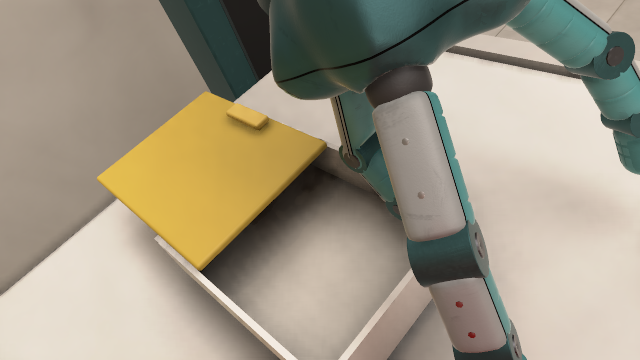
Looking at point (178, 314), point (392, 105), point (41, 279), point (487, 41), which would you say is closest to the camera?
point (392, 105)

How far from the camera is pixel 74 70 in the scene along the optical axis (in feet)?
4.55

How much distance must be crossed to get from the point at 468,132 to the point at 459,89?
4.8 centimetres

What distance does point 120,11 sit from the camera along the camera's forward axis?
1419 millimetres

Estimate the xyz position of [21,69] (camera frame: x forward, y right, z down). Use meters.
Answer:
(1.288, -0.845, -0.313)

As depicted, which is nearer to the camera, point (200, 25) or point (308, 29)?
point (308, 29)

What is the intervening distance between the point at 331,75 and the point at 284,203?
6.48 inches

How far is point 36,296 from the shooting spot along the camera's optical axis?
32.2cm

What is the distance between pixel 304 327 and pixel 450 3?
0.17 meters

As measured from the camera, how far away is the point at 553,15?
16.5 centimetres

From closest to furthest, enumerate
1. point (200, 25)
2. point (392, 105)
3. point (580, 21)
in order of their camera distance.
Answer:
point (392, 105) → point (580, 21) → point (200, 25)

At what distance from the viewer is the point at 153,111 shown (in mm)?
1615

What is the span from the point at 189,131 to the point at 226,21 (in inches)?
21.65

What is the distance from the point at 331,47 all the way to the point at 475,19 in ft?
0.13

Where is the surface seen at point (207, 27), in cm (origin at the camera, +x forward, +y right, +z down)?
(78.7, -19.4, -26.4)

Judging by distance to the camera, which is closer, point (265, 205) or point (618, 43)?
point (618, 43)

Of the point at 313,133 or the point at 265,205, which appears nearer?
the point at 265,205

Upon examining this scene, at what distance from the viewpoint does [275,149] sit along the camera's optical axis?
0.924 ft

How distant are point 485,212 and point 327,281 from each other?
0.10 metres

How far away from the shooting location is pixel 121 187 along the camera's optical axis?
30.1 centimetres

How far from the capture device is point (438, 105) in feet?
0.43

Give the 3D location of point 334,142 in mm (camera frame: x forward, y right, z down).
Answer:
(341, 11, -28)

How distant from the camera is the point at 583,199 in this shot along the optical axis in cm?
25.0
